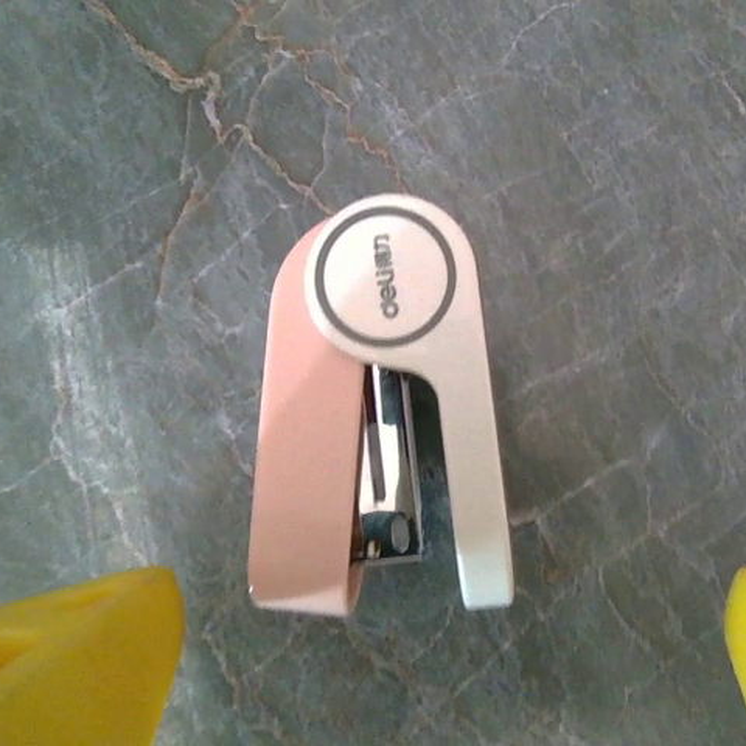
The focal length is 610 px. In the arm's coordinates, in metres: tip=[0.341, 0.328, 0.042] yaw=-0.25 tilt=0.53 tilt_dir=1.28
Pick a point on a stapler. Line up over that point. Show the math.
Stapler: pixel (393, 311)
Spot straight below the gripper: (456, 596)
Offset right in the picture: about -0.009 m
Offset up in the picture: about 0.043 m
Picture right, in the arm's axes = (cos(yaw), sin(yaw)) = (cos(-0.25), sin(-0.25)) = (0.969, -0.247)
Picture up, in the arm's axes = (-sin(yaw), cos(yaw)) = (0.247, 0.969)
Move = offset right * picture right + offset up * picture up = -0.009 * (0.969, -0.247) + 0.043 * (0.247, 0.969) = (0.002, 0.044) m
Goal = tip + move = (0.341, 0.328) + (0.002, 0.044) = (0.343, 0.372) m
Length of the move = sqrt(0.002^2 + 0.044^2) = 0.044 m
Already lined up (within 0.02 m)? 0.044 >= 0.02, so no
